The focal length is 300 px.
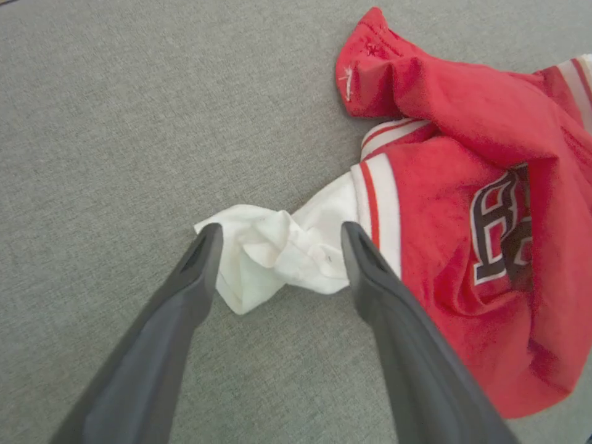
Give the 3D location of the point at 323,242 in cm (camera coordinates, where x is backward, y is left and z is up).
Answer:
(-14.1, -1.3, -0.9)

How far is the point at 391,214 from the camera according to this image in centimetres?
15.1

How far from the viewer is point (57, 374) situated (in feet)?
0.407

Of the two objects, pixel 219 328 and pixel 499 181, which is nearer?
pixel 219 328

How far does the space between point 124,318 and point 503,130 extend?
0.684 ft

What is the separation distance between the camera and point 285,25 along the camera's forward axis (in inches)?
8.18

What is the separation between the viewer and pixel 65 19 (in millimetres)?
166

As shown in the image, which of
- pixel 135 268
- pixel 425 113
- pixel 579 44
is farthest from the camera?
pixel 579 44

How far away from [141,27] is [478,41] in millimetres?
272

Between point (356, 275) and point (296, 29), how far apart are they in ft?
0.641

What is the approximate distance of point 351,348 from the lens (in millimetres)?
168

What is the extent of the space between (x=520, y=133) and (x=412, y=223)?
0.235 feet

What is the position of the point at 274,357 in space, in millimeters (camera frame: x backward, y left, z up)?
(-154, 11, -69)

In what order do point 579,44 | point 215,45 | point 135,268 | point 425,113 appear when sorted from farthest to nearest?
point 579,44, point 215,45, point 425,113, point 135,268

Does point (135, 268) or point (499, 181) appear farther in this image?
point (499, 181)

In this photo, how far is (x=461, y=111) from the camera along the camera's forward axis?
159mm

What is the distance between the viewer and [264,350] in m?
0.153

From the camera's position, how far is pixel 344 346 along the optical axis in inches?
6.56

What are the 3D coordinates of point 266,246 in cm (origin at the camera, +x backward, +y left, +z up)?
(-13.8, 1.4, -1.1)

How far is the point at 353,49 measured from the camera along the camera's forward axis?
0.683 feet

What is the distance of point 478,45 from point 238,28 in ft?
0.679

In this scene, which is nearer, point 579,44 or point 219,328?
point 219,328

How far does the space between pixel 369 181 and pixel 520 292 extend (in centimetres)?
10.6
